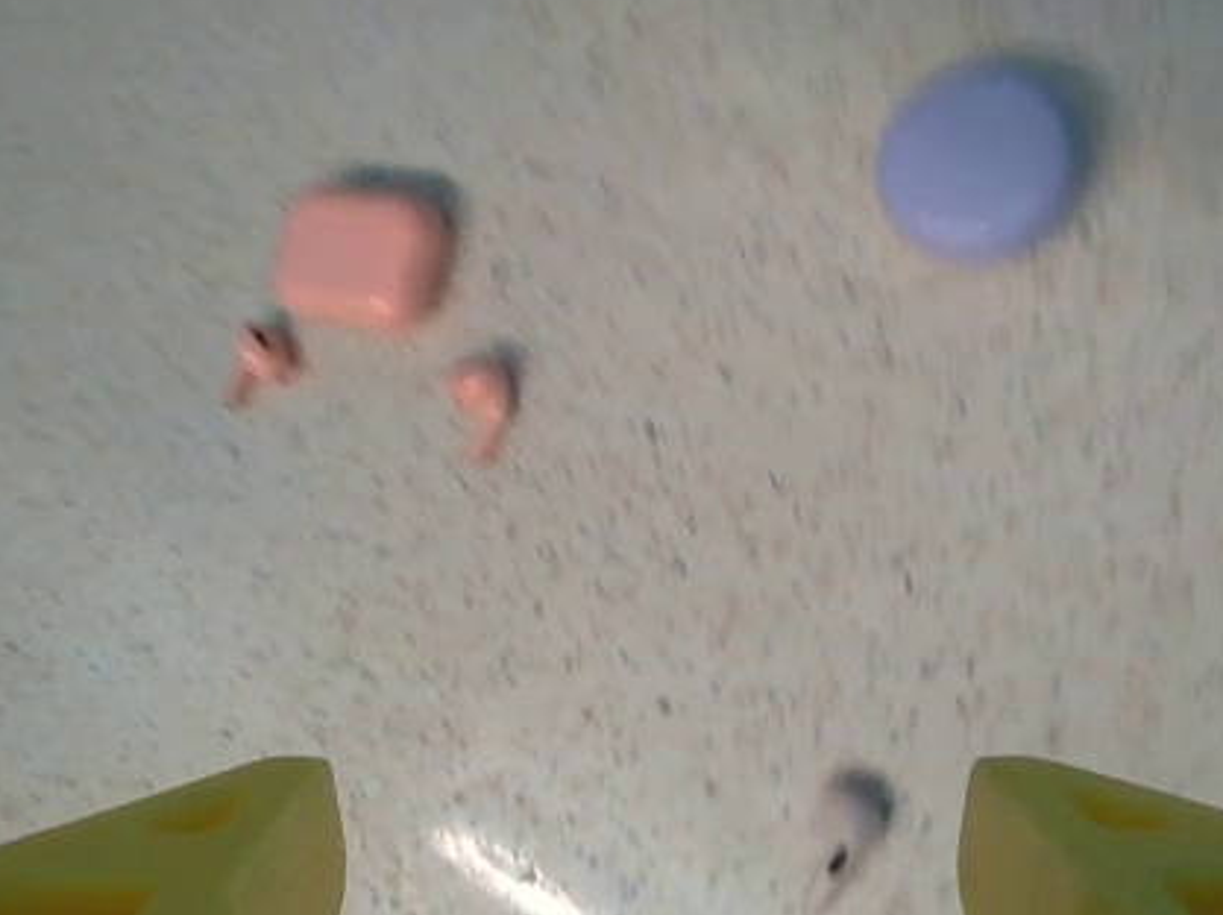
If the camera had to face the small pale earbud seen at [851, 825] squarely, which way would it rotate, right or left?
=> right
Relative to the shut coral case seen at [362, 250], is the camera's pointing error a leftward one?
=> no
